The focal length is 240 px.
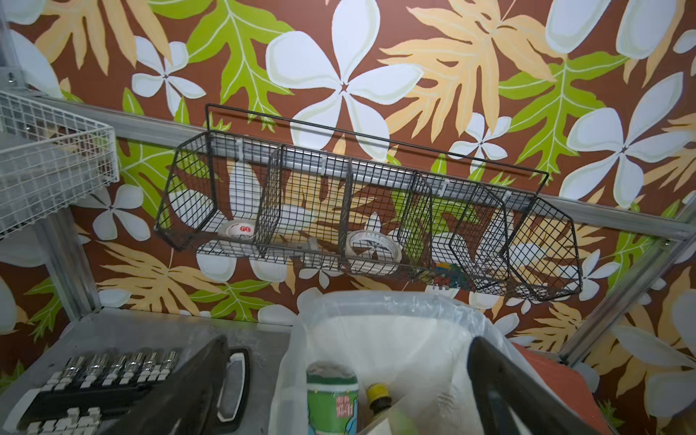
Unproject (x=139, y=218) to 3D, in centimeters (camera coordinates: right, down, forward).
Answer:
(-39.2, 0.7, 46.1)

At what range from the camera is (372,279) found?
0.549 metres

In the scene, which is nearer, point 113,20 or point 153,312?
point 113,20

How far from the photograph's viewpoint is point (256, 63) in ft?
1.156

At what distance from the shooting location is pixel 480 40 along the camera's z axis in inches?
13.72

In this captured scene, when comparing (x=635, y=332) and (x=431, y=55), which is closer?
(x=431, y=55)

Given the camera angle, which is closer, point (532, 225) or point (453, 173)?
point (453, 173)

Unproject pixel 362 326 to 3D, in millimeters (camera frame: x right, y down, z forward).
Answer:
(18, 124, 289)

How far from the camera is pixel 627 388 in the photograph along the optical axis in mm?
562

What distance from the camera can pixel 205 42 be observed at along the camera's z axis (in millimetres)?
339

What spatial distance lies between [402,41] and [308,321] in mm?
365

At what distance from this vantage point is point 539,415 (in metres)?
0.061

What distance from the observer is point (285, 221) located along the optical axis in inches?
18.72

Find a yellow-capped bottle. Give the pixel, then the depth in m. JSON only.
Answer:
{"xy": [378, 393], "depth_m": 0.324}

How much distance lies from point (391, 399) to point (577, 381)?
0.499 m

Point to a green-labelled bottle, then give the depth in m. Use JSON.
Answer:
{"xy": [331, 399], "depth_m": 0.251}

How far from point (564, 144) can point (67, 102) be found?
0.789 meters

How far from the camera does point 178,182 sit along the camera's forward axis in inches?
16.95

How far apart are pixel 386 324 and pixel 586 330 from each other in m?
0.682
